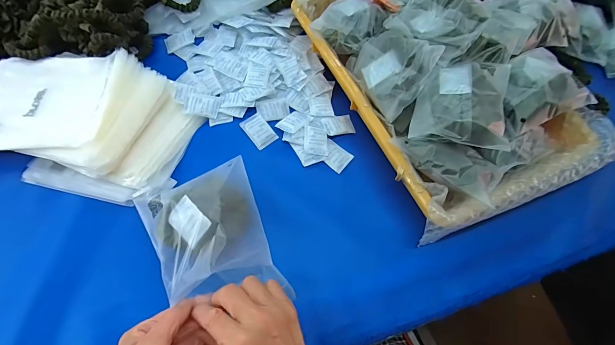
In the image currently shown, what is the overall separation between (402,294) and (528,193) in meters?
0.183

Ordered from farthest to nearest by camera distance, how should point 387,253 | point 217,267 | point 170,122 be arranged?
point 170,122 → point 387,253 → point 217,267

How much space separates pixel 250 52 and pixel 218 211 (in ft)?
0.911

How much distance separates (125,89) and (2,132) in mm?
152

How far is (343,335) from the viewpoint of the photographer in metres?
0.314

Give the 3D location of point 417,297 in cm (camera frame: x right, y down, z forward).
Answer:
(12.1, 13.8, 32.9)

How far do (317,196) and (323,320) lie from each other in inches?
5.54

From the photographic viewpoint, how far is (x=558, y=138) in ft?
1.329

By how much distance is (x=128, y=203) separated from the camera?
0.355m

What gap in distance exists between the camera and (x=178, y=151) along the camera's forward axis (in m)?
0.389

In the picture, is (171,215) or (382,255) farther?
(382,255)

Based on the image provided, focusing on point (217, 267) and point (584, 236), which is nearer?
point (217, 267)

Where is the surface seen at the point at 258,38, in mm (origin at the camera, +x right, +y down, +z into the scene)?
(-78, -214, 478)

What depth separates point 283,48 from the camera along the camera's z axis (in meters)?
0.473

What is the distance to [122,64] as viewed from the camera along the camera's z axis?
39.2 centimetres

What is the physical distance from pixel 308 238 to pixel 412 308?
13.7 cm

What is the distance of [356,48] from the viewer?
408 millimetres

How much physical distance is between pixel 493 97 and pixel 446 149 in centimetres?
7.9

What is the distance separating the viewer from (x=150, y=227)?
31.9 centimetres

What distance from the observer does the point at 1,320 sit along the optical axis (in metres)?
0.305

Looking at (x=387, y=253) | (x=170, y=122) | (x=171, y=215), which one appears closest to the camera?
(x=171, y=215)

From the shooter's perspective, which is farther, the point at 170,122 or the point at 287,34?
the point at 287,34

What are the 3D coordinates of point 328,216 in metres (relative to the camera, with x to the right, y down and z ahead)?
(0.026, 0.055, 0.374)
